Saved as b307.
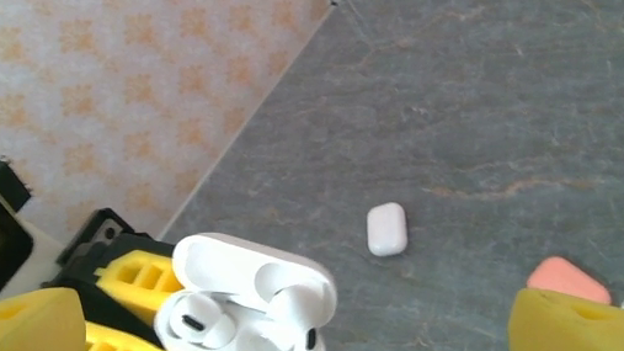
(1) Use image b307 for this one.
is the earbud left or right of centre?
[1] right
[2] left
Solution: [2] left
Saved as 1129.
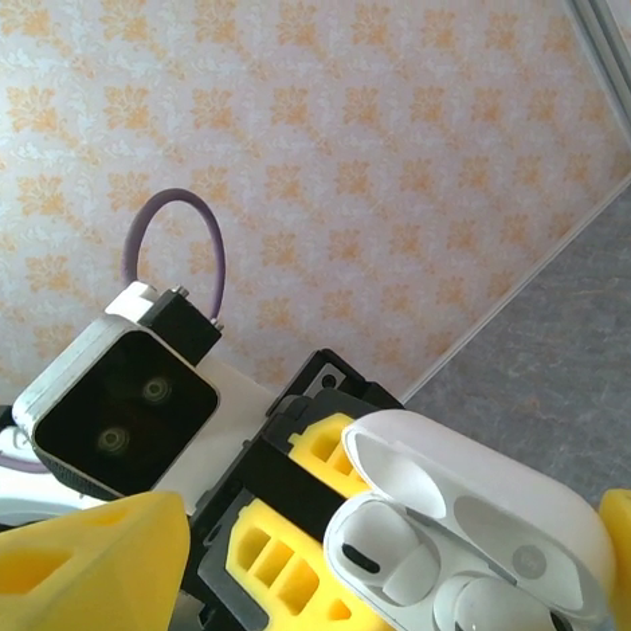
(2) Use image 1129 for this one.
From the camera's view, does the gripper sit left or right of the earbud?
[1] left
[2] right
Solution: [1] left
